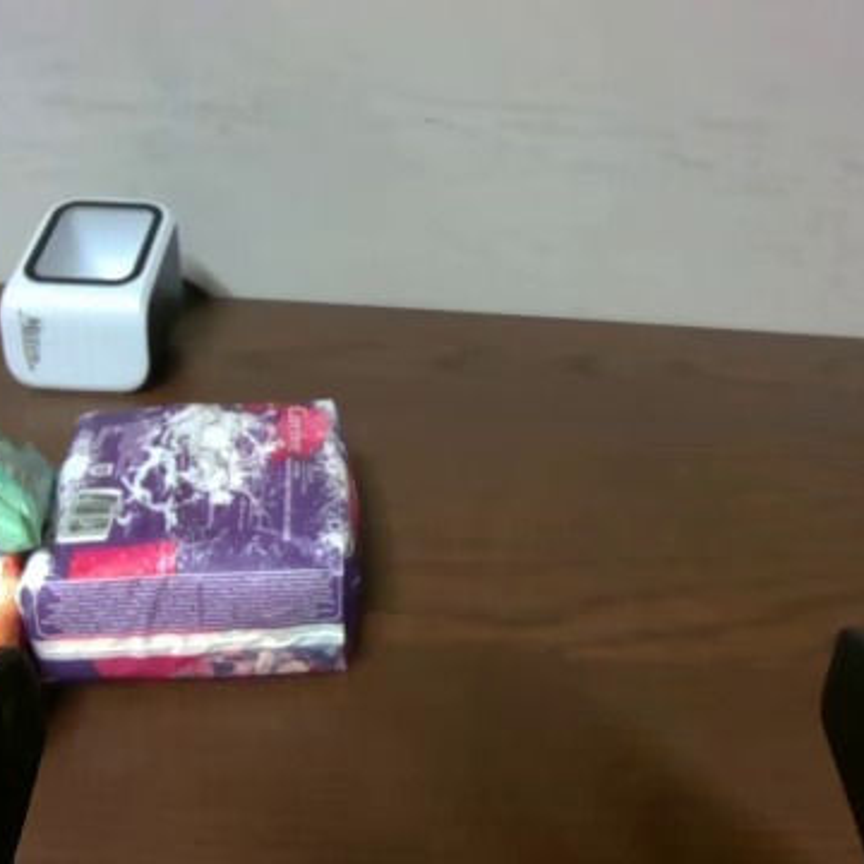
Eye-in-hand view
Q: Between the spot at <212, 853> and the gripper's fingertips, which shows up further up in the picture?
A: The gripper's fingertips are further up in the picture.
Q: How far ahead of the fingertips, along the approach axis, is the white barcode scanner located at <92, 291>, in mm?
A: The white barcode scanner located at <92, 291> is 373 millimeters ahead.
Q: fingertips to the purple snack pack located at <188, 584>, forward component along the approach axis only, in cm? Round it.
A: 15 centimeters from the fingertips.
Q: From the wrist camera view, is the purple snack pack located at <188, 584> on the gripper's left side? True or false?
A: True.
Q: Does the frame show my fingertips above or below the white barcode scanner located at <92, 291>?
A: The fingertips appear below the white barcode scanner located at <92, 291> in the frame.
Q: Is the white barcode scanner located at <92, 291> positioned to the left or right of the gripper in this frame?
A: Pretty sure it's left.
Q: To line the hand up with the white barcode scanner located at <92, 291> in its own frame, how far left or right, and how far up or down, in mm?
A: Aligning the claw with the white barcode scanner located at <92, 291> in the end effector's frame takes 193 millimeters left and 44 millimeters down.
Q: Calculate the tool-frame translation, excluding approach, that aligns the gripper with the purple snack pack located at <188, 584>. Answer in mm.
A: To center the purple snack pack located at <188, 584> on the tool axis, the gripper moves 81 millimeters left and 90 millimeters down.
